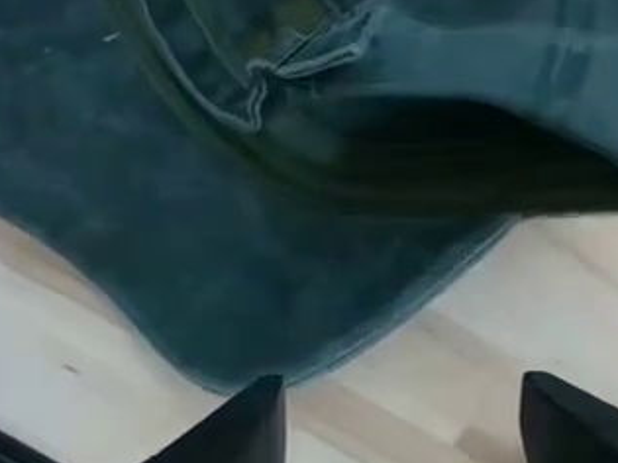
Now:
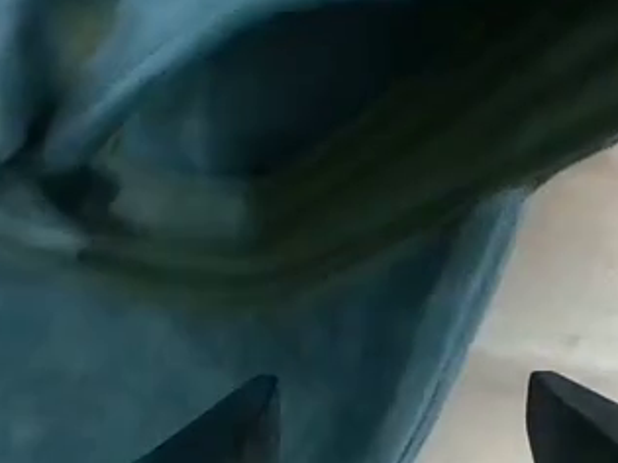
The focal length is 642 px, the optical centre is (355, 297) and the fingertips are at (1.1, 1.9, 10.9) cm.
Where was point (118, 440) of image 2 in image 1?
[166, 259]
